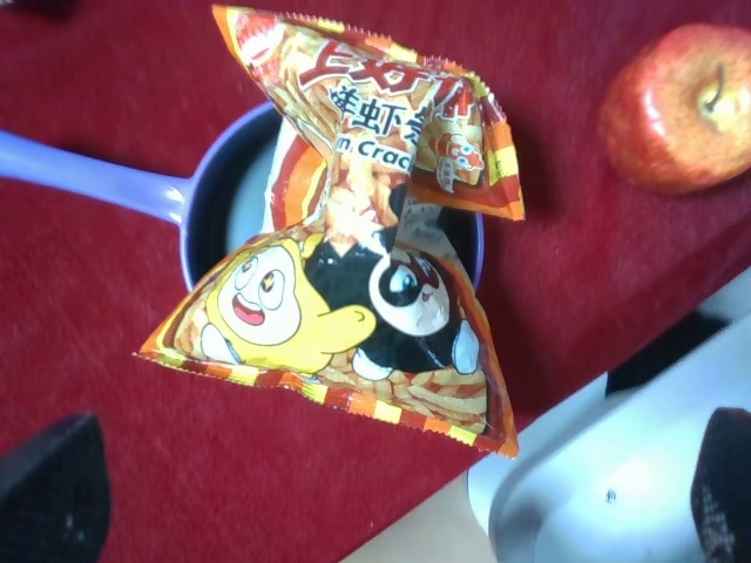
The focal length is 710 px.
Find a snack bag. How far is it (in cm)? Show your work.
Location: (465, 163)
Edge pixels: (234, 53), (517, 161)
Size in pixels = √((517 − 234)² + (161 − 53)²) = 303 px
Real size ≈ 12.4 cm
Distance = focal length × real size / size in pixels = 710 × 12.4 / 303 = 29.1 cm
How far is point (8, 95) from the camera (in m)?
0.377
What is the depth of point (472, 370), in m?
0.280
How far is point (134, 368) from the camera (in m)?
0.378
